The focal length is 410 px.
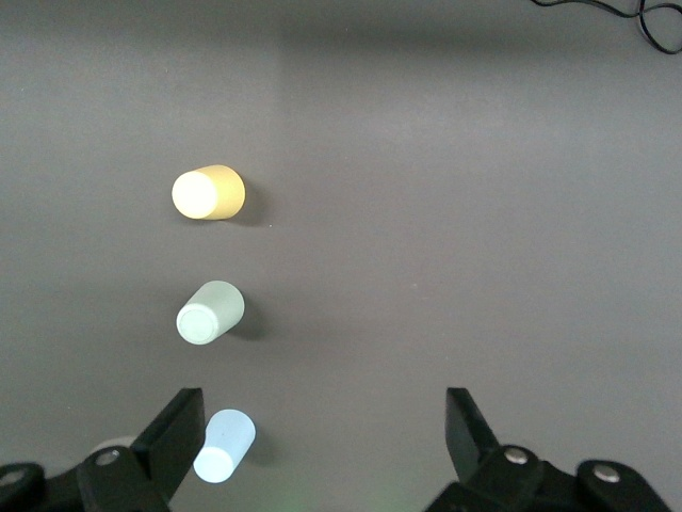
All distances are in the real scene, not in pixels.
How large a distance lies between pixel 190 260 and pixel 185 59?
274 mm

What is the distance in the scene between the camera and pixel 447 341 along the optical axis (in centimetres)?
60.9

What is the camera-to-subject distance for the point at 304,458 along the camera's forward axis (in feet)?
2.156

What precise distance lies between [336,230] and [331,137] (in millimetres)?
128

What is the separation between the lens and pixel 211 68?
54.4 cm

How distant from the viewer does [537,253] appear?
22.72 inches

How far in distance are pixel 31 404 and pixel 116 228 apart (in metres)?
0.333

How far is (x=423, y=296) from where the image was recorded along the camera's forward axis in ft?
1.954

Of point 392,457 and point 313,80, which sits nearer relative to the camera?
point 313,80

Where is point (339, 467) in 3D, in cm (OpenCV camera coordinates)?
(-0.7, 33.7, 65.8)

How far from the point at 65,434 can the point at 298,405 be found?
0.389 metres

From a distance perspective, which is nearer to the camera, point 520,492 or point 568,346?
point 520,492

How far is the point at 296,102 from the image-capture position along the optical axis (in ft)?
1.801

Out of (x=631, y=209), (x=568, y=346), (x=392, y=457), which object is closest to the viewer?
(x=631, y=209)

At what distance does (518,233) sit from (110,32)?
24.10 inches

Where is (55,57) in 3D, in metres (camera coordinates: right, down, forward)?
(-0.386, -0.269, 0.549)

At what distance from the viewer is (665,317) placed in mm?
589

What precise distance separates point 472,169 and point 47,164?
59.5 cm

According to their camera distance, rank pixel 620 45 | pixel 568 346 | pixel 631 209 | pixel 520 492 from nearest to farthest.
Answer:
pixel 520 492, pixel 620 45, pixel 631 209, pixel 568 346

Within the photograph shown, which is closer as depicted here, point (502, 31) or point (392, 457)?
point (502, 31)

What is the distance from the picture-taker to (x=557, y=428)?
2.067 ft

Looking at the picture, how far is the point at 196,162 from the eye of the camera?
0.570 m

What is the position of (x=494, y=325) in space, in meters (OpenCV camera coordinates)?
(0.221, 0.100, 0.601)
